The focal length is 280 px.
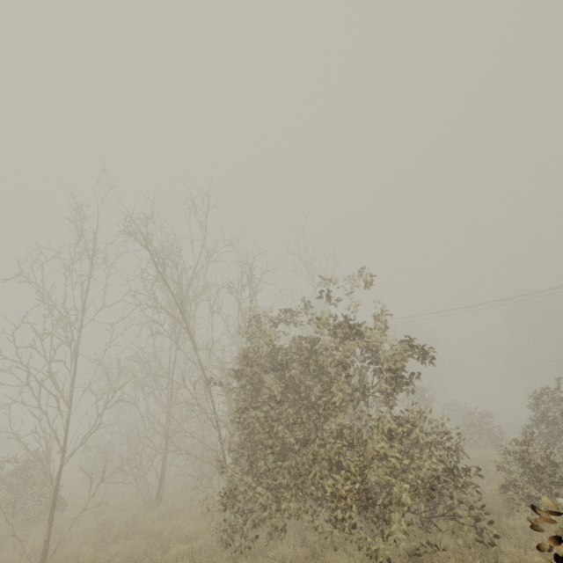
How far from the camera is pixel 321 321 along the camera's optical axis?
6746 mm

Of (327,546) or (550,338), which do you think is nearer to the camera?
(327,546)

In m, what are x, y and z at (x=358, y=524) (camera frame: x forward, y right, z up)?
(8.04, 2.20, -6.95)

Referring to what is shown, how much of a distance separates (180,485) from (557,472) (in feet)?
48.6

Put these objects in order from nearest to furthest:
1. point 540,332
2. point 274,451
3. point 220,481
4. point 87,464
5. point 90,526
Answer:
point 274,451
point 90,526
point 220,481
point 87,464
point 540,332

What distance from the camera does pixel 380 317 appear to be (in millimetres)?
6965

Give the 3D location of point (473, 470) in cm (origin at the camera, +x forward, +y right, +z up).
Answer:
(1238, 846, -830)

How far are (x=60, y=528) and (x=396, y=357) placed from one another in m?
12.5

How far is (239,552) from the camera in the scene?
694 centimetres

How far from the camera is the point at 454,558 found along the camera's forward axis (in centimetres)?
579

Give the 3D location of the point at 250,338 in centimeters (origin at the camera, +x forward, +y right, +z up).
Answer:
(815, -90, -164)

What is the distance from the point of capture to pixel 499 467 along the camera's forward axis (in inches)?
347

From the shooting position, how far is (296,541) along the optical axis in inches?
284

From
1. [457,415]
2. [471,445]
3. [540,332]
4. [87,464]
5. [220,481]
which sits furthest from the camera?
[540,332]

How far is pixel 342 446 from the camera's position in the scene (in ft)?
21.0

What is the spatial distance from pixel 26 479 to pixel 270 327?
457 inches

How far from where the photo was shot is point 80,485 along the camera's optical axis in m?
16.3

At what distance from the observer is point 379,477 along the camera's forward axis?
5.80 m

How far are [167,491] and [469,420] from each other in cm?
1940

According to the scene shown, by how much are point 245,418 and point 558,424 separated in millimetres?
12320

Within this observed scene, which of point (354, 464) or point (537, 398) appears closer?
point (354, 464)

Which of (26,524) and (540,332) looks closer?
(26,524)
